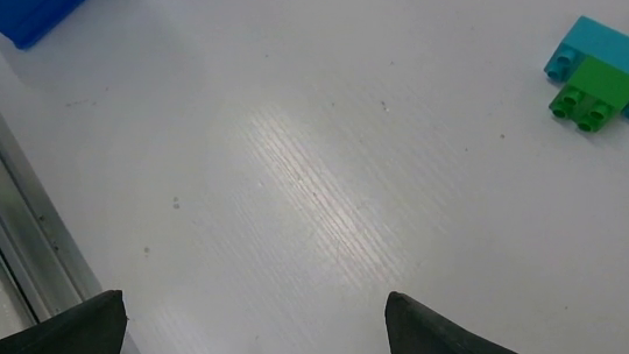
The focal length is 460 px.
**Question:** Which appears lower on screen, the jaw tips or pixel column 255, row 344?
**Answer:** pixel column 255, row 344

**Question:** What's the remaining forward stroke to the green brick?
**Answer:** 15 cm

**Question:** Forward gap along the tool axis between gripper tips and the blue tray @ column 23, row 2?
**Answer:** 29 cm

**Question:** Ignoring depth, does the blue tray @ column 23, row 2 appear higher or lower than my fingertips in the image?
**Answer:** higher

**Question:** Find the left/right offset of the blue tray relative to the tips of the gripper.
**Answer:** 19 cm to the left

